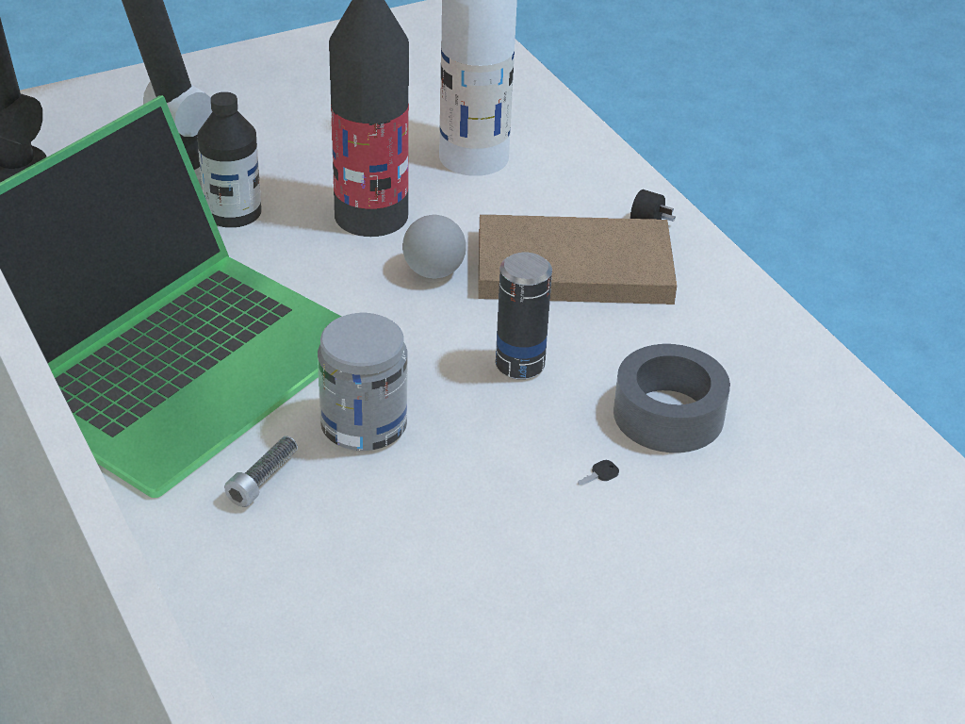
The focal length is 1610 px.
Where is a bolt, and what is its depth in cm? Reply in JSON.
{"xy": [258, 473], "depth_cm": 155.1}
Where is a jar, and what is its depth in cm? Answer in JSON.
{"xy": [363, 382], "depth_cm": 154.6}
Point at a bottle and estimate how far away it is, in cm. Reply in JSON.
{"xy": [229, 164], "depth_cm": 183.6}
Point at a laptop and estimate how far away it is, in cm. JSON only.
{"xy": [148, 303], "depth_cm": 175.5}
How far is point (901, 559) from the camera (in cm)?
152.3
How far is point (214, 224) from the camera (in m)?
1.815
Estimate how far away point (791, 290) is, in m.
3.020
